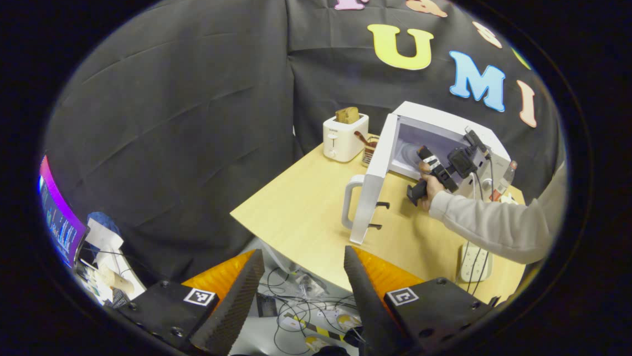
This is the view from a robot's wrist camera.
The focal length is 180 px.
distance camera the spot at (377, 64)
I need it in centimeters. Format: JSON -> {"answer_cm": 70.8}
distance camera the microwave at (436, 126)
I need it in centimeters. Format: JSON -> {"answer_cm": 44.8}
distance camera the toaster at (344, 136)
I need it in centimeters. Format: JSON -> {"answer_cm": 67.2}
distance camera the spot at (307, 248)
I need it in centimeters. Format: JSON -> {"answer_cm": 44.1}
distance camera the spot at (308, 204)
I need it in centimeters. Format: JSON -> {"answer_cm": 57.6}
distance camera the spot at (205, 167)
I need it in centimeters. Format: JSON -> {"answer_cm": 72.0}
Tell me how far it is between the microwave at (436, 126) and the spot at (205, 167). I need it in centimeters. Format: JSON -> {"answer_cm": 96.6}
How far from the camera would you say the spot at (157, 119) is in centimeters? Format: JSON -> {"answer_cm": 43.5}
